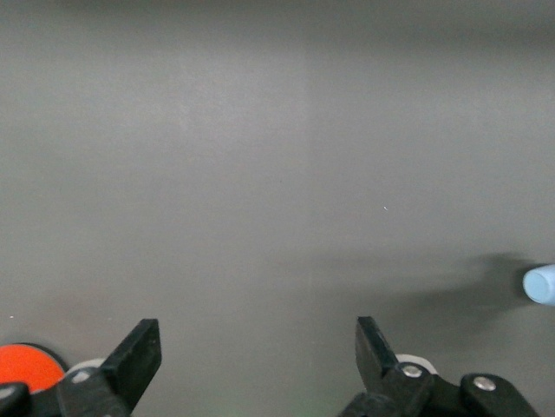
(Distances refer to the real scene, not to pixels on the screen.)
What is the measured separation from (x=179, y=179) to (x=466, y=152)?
1.652 ft

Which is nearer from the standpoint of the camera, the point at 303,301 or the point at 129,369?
the point at 129,369

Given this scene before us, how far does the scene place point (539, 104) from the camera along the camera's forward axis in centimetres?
56.8

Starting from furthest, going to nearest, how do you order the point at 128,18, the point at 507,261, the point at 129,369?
1. the point at 507,261
2. the point at 128,18
3. the point at 129,369

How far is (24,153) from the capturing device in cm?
58.9

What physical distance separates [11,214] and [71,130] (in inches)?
7.52

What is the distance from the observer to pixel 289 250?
607 millimetres

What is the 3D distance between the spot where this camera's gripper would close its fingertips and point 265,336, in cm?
49.6

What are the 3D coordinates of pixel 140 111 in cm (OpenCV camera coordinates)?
(-24.0, -17.3, 57.7)

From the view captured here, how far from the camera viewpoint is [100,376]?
11.3cm

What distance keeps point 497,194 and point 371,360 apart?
1.934 ft

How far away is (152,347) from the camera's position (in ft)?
0.475

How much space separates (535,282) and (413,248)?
0.630ft

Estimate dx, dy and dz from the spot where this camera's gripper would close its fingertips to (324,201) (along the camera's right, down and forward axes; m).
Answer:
(0.089, -0.080, 0.430)

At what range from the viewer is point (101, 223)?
604 mm

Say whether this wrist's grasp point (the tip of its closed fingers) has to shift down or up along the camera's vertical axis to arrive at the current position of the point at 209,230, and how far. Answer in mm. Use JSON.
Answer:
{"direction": "up", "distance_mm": 29}

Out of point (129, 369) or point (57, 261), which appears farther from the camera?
point (57, 261)

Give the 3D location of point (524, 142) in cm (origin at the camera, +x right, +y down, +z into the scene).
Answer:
(42.3, -12.0, 57.7)

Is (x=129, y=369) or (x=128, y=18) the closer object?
(x=129, y=369)

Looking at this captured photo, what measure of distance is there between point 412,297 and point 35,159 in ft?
2.366

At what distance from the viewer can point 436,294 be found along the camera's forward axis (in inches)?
24.20

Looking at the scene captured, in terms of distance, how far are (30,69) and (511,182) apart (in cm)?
85.4

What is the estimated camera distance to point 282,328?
627mm

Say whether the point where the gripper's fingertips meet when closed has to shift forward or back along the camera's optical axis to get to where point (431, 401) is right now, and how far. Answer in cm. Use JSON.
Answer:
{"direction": "back", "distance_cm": 6.6}

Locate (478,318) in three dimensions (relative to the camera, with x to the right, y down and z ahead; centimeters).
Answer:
(36.9, 19.7, 62.0)

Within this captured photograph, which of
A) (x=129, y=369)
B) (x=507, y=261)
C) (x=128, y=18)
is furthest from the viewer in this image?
(x=507, y=261)

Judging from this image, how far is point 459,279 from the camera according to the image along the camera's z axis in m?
0.611
